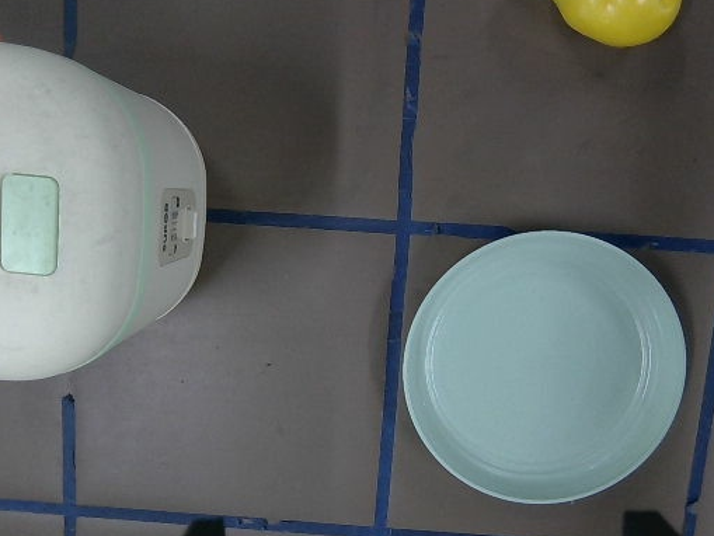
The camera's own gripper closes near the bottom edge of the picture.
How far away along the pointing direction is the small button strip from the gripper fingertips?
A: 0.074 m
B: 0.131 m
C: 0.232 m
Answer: C
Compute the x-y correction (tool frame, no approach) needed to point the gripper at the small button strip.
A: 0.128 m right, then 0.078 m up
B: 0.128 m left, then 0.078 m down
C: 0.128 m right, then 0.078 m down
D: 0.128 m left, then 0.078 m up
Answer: D
